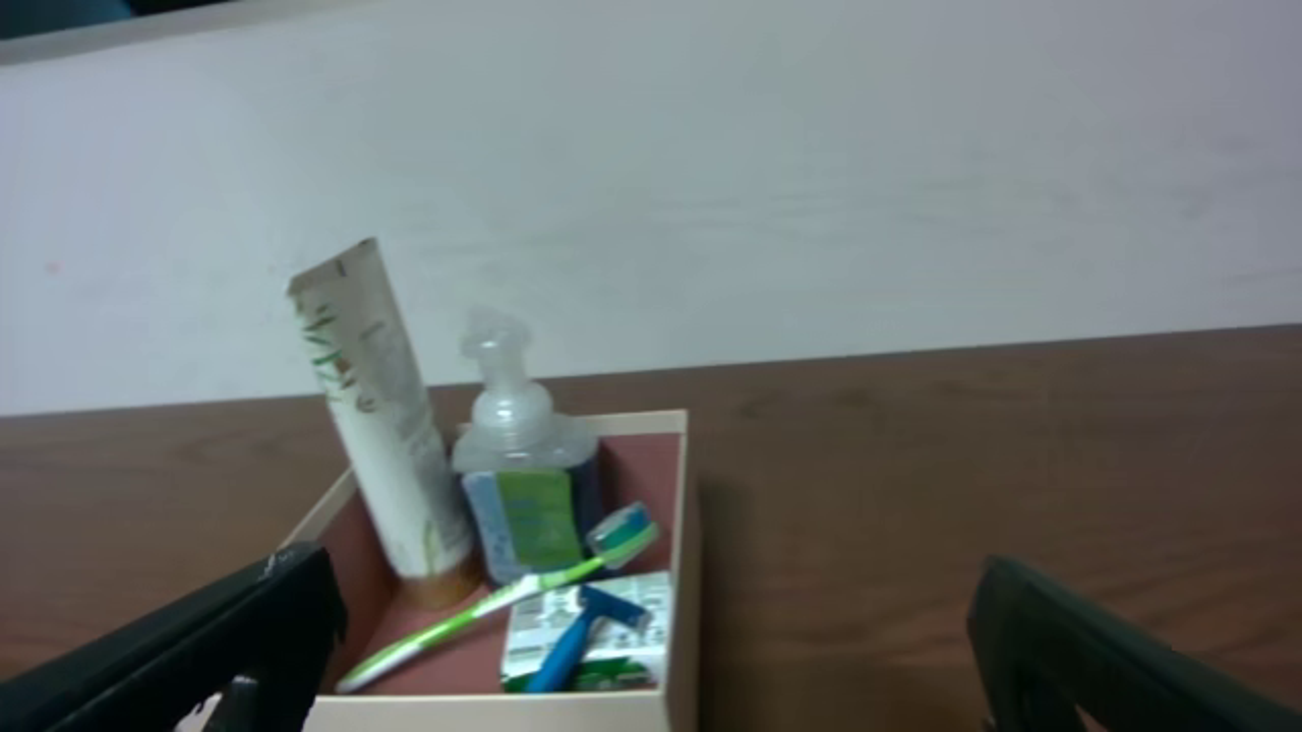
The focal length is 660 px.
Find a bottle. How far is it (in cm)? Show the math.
Pixel: (525, 448)
Edge pixels: (451, 461), (579, 421)
Size in the image = sqrt((579 - 451)^2 + (461 - 421)^2) = 134 px
Actual size: about 6.9 cm
Distance = focal length * actual size / size in the image = 660 * 6.9 / 134 = 34.0 cm
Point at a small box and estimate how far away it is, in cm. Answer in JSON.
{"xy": [458, 667], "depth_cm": 34.1}
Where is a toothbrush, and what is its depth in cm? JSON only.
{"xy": [625, 531], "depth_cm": 34.8}
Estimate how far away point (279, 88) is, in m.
0.570
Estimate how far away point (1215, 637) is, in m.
0.304
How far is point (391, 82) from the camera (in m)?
0.560
